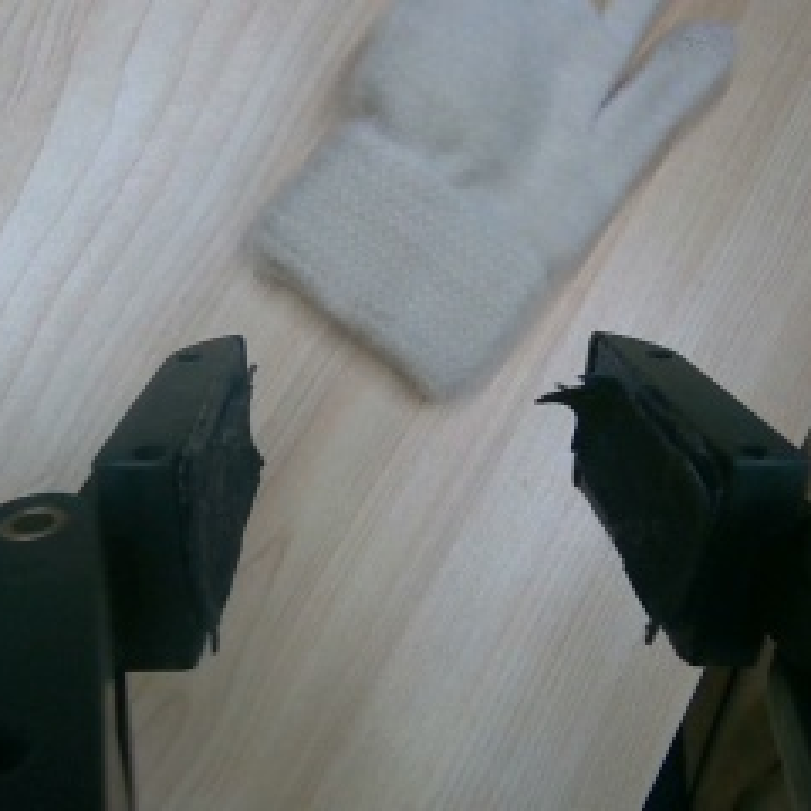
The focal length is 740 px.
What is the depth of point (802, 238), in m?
0.244
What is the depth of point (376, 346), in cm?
21.1
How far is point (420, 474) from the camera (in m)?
0.213
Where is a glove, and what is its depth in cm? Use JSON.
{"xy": [440, 211], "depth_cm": 21.1}
